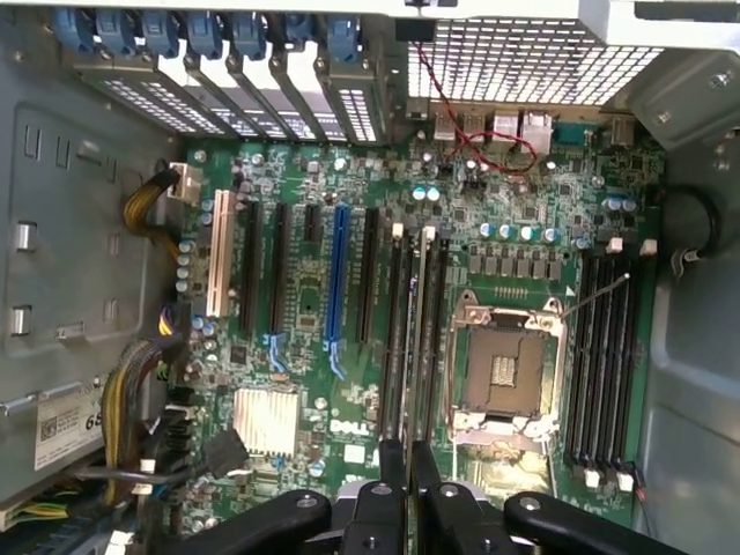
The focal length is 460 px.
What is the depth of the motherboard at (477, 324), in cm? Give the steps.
Real span ≈ 30.8 cm
Opposite edges: (191, 329), (649, 322)
Span in the image = √((649 - 191)² + (329 - 322)²) = 458 px
Distance = focal length × real span / span in the image = 460 × 30.8 / 458 = 30.9 cm
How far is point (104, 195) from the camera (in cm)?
25.4
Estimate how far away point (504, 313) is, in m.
0.30
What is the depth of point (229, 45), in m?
0.20
